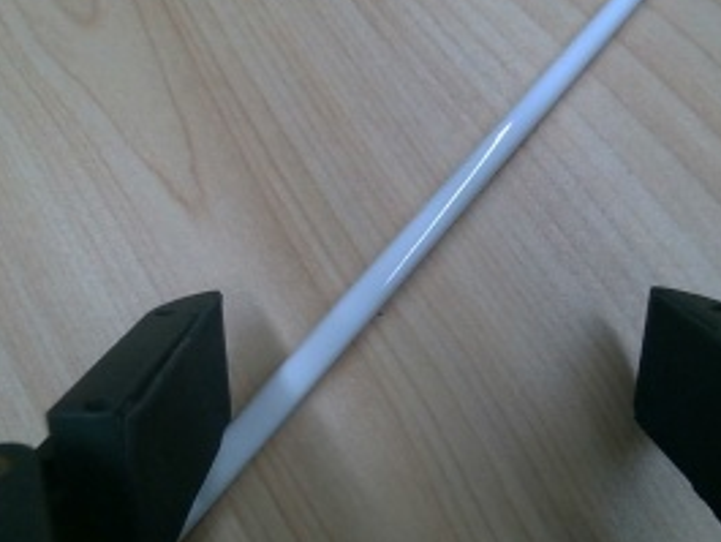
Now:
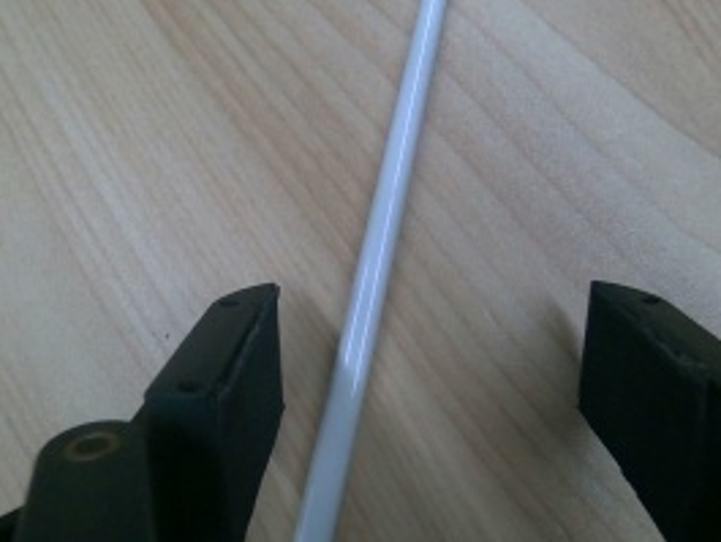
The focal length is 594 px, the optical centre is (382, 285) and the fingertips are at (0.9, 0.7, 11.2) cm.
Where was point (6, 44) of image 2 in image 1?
[216, 28]
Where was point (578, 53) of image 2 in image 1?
out of view
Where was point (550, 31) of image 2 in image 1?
out of view
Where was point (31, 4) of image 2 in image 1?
out of view
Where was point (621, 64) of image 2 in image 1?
out of view
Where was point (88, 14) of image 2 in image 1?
[296, 4]
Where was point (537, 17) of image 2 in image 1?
out of view
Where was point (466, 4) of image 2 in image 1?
[663, 5]
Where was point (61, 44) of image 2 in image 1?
[269, 30]
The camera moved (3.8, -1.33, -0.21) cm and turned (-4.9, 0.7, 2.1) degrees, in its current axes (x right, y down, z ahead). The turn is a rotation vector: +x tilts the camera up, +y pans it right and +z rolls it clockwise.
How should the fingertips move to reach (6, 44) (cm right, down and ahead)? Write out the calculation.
Match in image 1: (216, 28)
Lens distortion: small
Without the rotation = (216, 28) rotated by (4.9, -0.7, -2.1) degrees = (190, -29)
Parallax in x = 190 − 6 = 184 px
Pixels from centre = 190 − 382 = -192 px
Depth = (focal length × move right − pixels from centre × move ahead) ÷ parallax = (594 × 3.8 − (-192) × (-0.21)) ÷ 184 = (2257.2 − 40.32) ÷ 184 = 2216.88 ÷ 184 = 12.0 cm
Right of the camera = (x − centre x) × depth ÷ focal length = (6 − 382) × 12.0 ÷ 594 = -7.6 cm
Down from the camera = (y − centre y) × depth ÷ focal length = (44 − 285) × 12.0 ÷ 594 = -4.9 cm
Offset = (right, down, depth) − fingertips = (-7.6, -4.9, 12.0) − (0.9, 0.7, 11.2) = (-8.5, -5.6, 0.8) cm
If I closed now, would that point be between the fingertips? no
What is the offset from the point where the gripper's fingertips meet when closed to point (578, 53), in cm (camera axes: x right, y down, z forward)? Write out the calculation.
Match in image 1: out of view, so can't triangulate
Depth by eye ≈ 11.8 cm
Right of the camera = (x − centre x) × depth ÷ focal length = (578 − 382) × 11.8 ÷ 594 = 3.9 cm
Down from the camera = (y − centre y) × depth ÷ focal length = (53 − 285) × 11.8 ÷ 594 = -4.6 cm
Offset = (right, down, depth) − fingertips = (3.9, -4.6, 11.8) − (0.9, 0.7, 11.2) = (3.0, -5.3, 0.6) cm
If I closed now, would that point be between the fingertips? no
